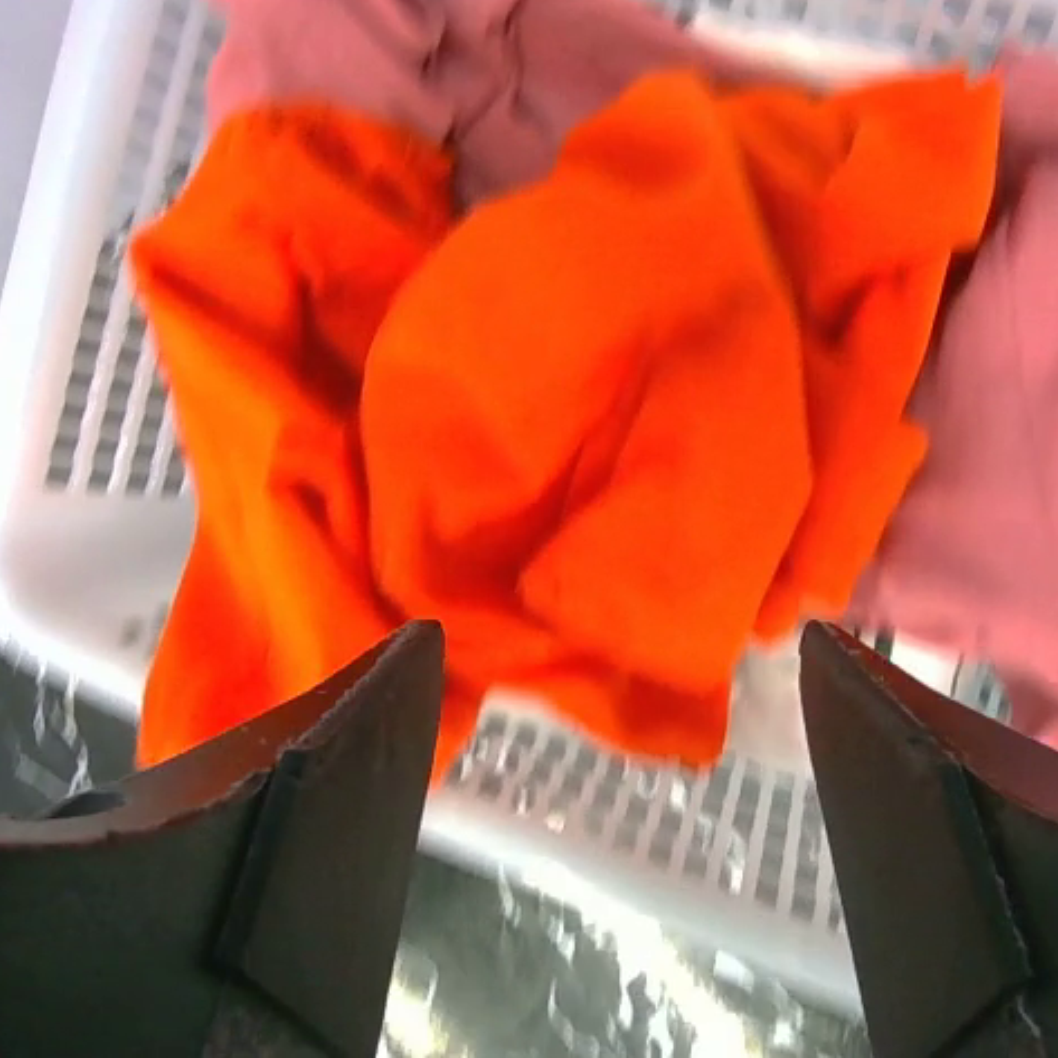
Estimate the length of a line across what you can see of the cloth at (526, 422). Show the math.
True span ≈ 19.0 cm
Opposite edges: (180, 427), (900, 418)
Span in the image = √((900 − 180)² + (427 − 418)²) = 720 px
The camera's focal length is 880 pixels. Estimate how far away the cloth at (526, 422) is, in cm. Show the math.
Distance from the camera = focal length × true span / span in the image = 880 × 19.0 / 720 = 23.2 cm
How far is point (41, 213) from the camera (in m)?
0.252
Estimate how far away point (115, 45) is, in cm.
24.6
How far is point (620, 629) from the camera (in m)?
0.212
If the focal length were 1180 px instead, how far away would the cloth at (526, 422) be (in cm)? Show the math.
Distance from the camera = focal length × true span / span in the image = 1180 × 19.0 / 720 = 31.1 cm
